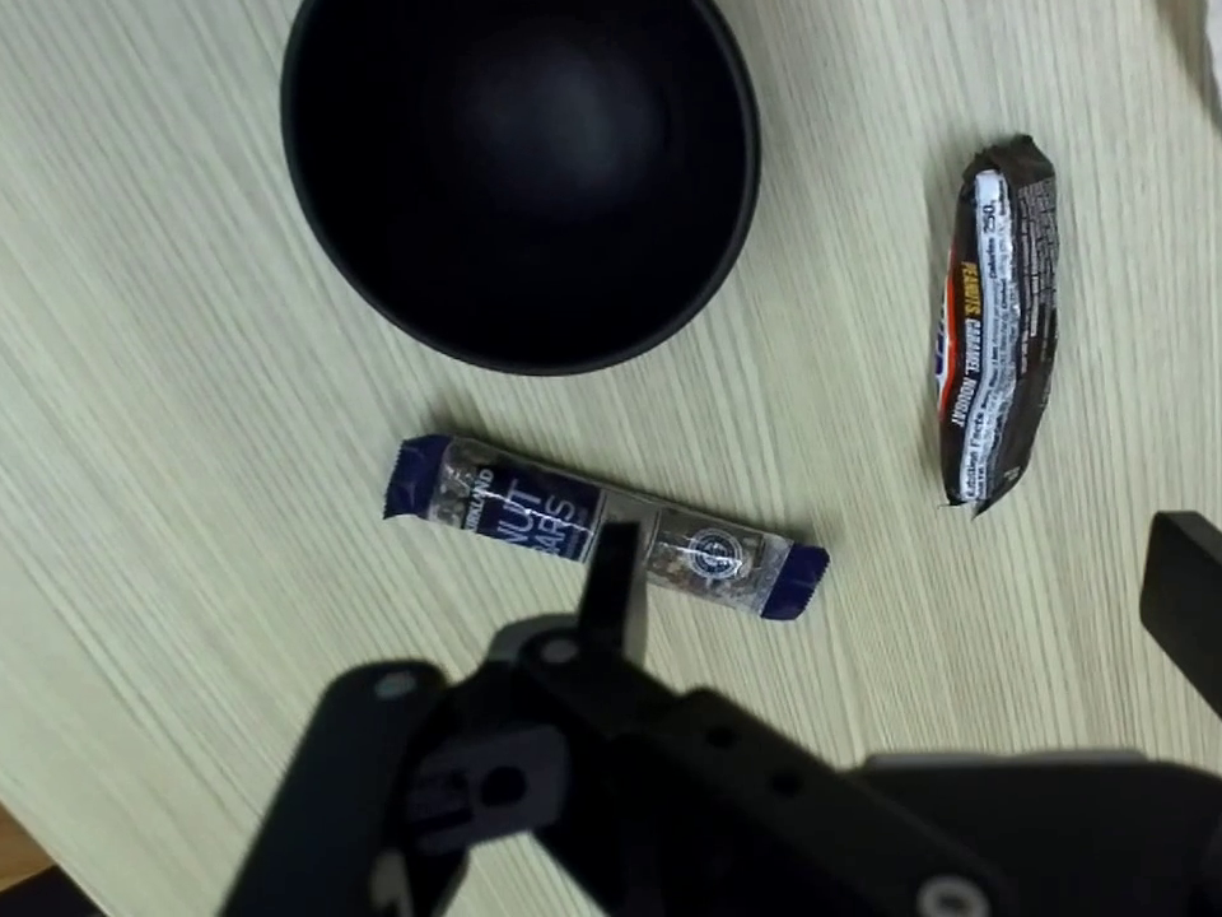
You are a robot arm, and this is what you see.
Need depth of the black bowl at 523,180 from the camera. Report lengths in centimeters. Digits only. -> 28.5
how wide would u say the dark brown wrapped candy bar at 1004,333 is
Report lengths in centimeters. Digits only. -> 3.8
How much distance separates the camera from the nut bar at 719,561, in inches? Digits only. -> 13.5
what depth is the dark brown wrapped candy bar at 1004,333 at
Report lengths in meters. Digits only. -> 0.295
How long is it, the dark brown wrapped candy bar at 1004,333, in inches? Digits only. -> 5.0
